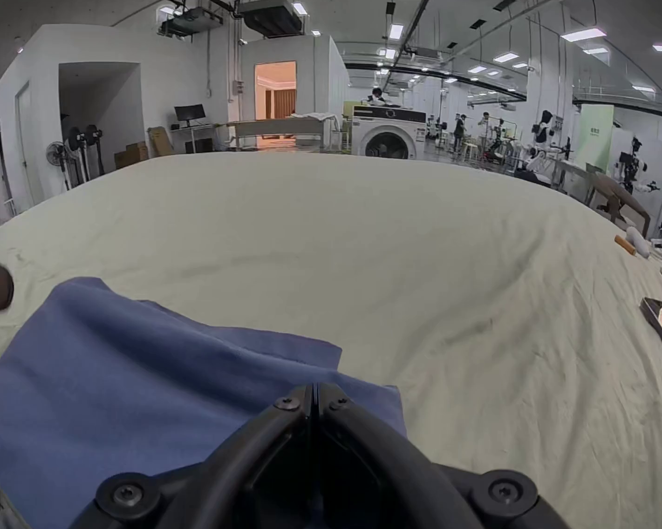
<question>How far off is the point at x=468, y=314 from whoever took this picture?
A: 19.8 cm B: 12.1 cm C: 7.4 cm</question>
<answer>A</answer>
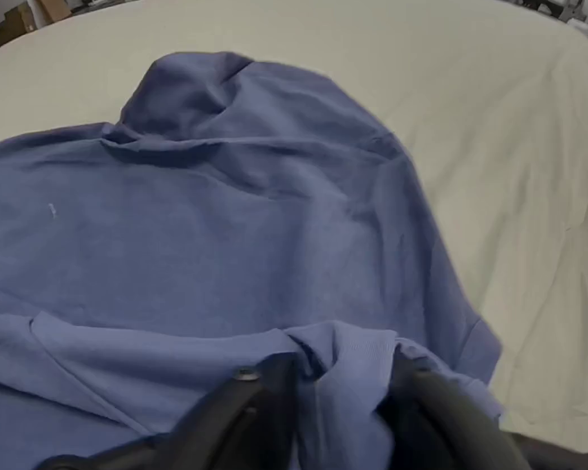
<question>How far off is the point at x=564, y=263 from whoever took this picture?
A: 15.8 cm B: 60.1 cm C: 30.8 cm</question>
<answer>A</answer>
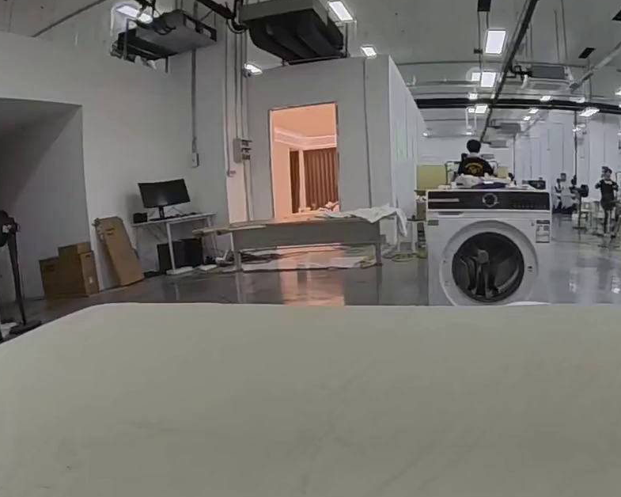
<question>How far off is the point at x=582, y=140 from whoever took this picture?
A: 1899.0 cm B: 1338.4 cm C: 664.9 cm D: 943.3 cm</question>
<answer>C</answer>
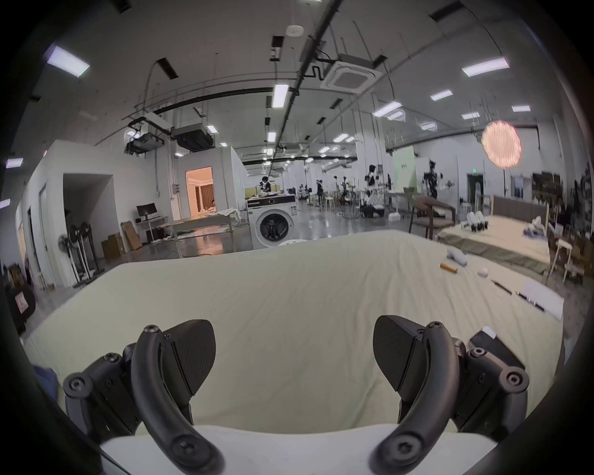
<question>How far off is the point at x=305, y=148 from whoever took this picture?
A: 330.6 cm B: 512.0 cm C: 793.0 cm</question>
<answer>C</answer>
